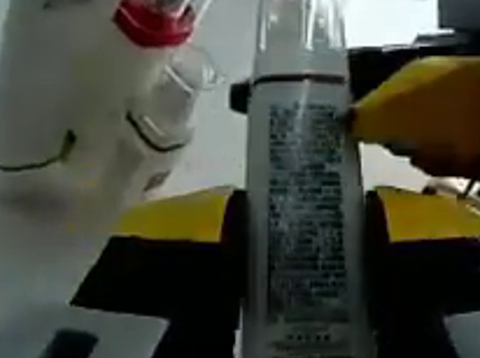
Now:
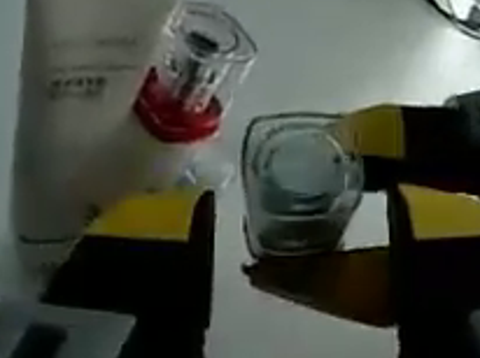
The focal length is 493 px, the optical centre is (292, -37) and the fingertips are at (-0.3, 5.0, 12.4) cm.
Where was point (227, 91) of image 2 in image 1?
out of view
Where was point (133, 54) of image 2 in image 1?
out of view
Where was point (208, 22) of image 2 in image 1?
out of view
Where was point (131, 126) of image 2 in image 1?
[112, 34]
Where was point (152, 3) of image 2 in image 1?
out of view
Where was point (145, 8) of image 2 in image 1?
out of view
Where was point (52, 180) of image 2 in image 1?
[33, 101]
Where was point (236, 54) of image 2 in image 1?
out of view
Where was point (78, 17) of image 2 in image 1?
out of view
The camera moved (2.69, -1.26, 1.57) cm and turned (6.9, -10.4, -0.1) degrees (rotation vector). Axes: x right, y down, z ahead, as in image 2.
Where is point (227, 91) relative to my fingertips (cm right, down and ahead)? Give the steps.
In image 1: out of view, so can't triangulate
Depth by eye: about 20.9 cm
Right of the camera: about -2.9 cm
Down from the camera: about 5.6 cm
Offset = (right, down, depth) - fingertips = (-2.9, 5.6, 20.9) - (-0.3, 5.0, 12.4) = (-2.6, 0.6, 8.5) cm
Between the fingers? no
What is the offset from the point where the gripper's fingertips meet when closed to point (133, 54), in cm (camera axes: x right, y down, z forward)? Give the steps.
In image 1: out of view, so can't triangulate
Depth by eye: about 17.5 cm
Right of the camera: about -5.9 cm
Down from the camera: about 3.4 cm
Offset = (right, down, depth) - fingertips = (-5.9, 3.4, 17.5) - (-0.3, 5.0, 12.4) = (-5.6, -1.6, 5.1) cm
Between the fingers? no
